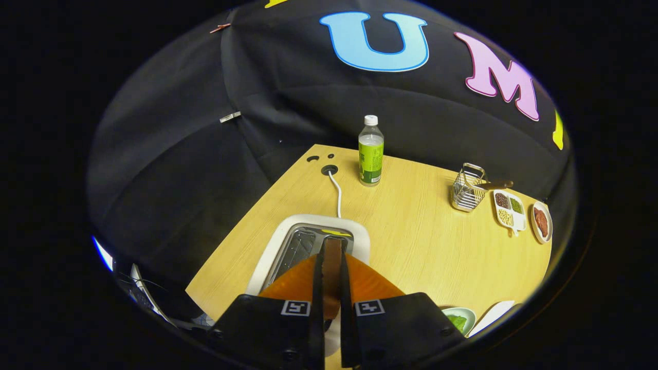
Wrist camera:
From the lens, the pale wooden worktop located at column 421, row 241 is about 32.1 cm away.
From the lens, the white toaster located at column 308, row 244 is about 18.2 cm away.
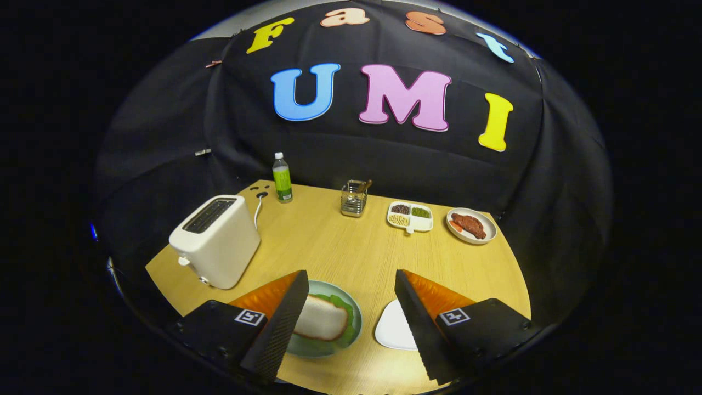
From the lens, the table located at column 340, row 252 is about 45.8 cm away.
From the lens, the point at column 477, row 277 is about 36.0 cm away.
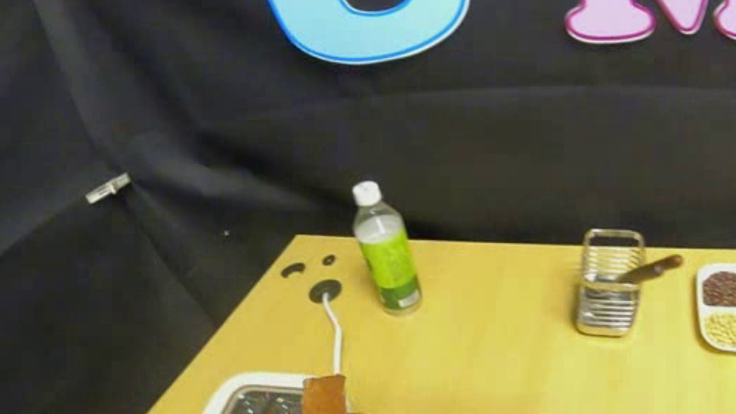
From the lens, the green-labelled bottle located at column 386, row 249 is about 57.2 cm away.
From the lens, the point at column 697, row 223 is about 58.7 cm away.
